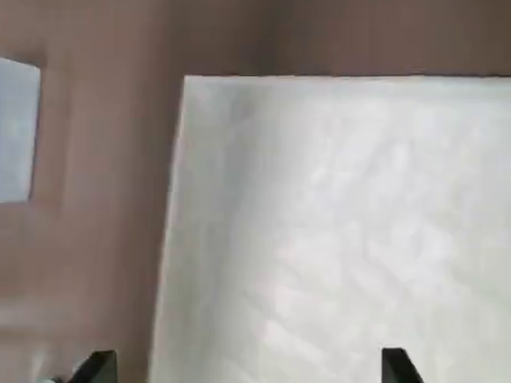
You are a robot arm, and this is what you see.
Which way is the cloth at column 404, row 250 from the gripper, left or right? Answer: right
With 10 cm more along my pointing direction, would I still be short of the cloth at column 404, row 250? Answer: yes
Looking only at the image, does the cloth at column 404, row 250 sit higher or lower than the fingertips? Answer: higher
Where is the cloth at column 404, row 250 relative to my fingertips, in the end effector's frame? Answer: right 12.6 cm, then down 2.9 cm, then forward 26.2 cm
